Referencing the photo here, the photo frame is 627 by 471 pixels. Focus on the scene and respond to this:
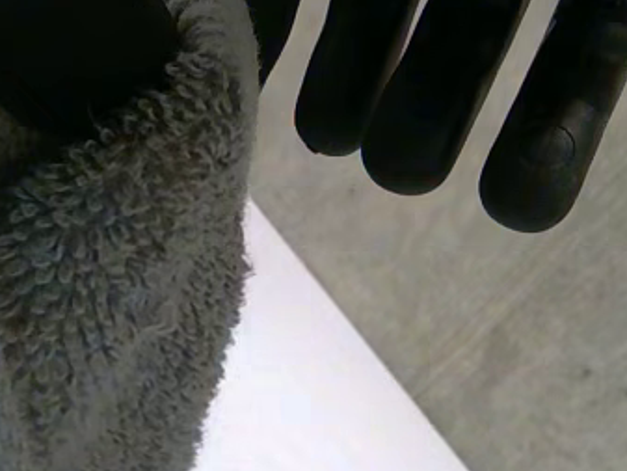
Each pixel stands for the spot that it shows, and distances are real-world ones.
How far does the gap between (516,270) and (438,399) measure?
0.508ft

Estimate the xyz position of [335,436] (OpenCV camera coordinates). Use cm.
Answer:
(1.8, 16.4, 60.7)

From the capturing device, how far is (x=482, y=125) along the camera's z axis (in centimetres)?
75.5

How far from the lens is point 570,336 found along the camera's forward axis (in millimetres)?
694

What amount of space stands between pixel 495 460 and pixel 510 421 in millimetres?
42

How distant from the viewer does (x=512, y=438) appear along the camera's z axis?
715 mm

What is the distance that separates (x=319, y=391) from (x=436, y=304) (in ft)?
0.609

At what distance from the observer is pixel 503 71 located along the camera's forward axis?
2.440 ft

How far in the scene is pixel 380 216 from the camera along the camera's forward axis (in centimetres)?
81.3

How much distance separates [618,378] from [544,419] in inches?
3.15

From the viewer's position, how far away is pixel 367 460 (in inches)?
24.16

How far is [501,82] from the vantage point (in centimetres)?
74.6

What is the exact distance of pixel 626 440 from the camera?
0.660 m

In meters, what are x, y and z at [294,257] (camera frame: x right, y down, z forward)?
(-0.022, 0.025, 0.853)

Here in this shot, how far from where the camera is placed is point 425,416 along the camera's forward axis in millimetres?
760

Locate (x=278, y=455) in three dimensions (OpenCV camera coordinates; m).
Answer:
(-0.025, 0.157, 0.532)
